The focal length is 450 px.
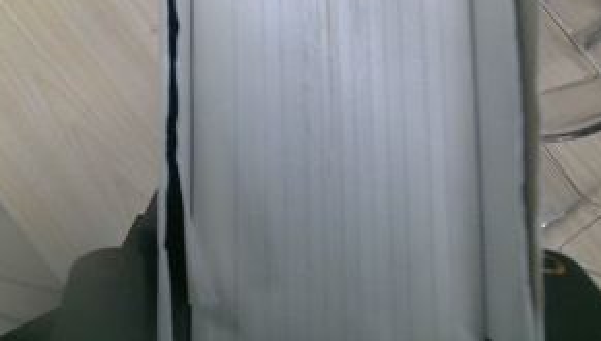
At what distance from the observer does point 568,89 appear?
292 mm

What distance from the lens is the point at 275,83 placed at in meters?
0.069

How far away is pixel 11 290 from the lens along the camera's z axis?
34.0 centimetres

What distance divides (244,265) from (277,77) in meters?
0.029

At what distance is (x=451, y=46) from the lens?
0.231ft

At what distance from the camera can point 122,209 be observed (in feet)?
0.918

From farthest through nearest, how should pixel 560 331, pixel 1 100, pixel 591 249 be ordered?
pixel 591 249, pixel 1 100, pixel 560 331

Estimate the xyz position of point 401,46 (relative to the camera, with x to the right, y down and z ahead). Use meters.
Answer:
(0.015, -0.019, 0.070)

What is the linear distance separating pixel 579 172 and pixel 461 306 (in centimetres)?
26.8

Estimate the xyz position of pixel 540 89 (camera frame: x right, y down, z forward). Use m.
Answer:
(0.150, -0.051, 0.298)

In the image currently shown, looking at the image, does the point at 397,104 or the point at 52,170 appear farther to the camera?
the point at 52,170

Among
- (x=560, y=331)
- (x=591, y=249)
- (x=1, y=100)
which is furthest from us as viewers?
(x=591, y=249)

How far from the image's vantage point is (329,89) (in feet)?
0.228

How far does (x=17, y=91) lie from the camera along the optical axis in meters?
0.275

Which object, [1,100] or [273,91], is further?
[1,100]

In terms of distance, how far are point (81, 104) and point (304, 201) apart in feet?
0.845

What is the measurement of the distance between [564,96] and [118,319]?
12.00 inches

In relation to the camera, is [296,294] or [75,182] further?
[75,182]

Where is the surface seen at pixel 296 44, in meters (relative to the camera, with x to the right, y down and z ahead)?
(-0.001, -0.020, 0.069)

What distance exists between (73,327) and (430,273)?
0.172ft

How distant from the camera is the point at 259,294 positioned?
6.8 cm

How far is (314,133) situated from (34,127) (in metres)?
0.273

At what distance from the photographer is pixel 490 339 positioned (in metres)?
0.070
